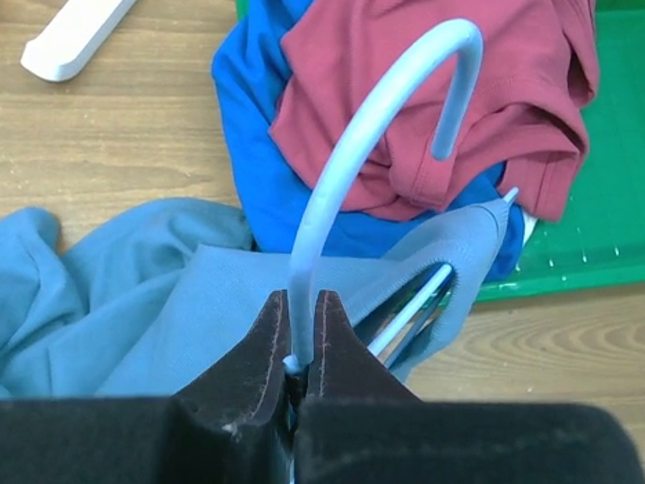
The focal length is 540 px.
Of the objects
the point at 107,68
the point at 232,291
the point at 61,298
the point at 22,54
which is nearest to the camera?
the point at 232,291

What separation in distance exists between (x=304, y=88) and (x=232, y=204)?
4.11 inches

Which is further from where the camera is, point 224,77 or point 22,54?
point 22,54

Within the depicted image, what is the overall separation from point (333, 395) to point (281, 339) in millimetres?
29

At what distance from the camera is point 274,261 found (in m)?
0.309

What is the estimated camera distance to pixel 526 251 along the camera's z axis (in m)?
0.406

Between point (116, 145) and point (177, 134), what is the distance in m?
0.045

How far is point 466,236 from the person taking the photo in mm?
218

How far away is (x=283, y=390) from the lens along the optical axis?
8.7 centimetres

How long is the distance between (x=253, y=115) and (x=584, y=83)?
25.3 centimetres

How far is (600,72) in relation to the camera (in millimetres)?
442

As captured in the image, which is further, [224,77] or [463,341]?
[463,341]

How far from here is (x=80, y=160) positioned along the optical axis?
0.395 m

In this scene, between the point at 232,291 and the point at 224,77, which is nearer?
the point at 232,291

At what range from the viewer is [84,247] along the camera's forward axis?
14.81 inches

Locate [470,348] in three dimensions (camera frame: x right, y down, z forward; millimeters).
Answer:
(107, 77, 392)

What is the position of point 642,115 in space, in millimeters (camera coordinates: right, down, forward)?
(263, -104, 437)

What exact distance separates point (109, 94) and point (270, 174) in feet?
0.530

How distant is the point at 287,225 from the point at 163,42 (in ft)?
0.653

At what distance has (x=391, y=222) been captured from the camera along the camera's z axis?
14.17 inches

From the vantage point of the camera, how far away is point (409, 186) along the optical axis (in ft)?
1.071

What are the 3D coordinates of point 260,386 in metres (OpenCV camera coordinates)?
(-0.010, 0.022, 0.084)

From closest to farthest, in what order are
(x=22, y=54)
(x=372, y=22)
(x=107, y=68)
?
(x=372, y=22) < (x=22, y=54) < (x=107, y=68)
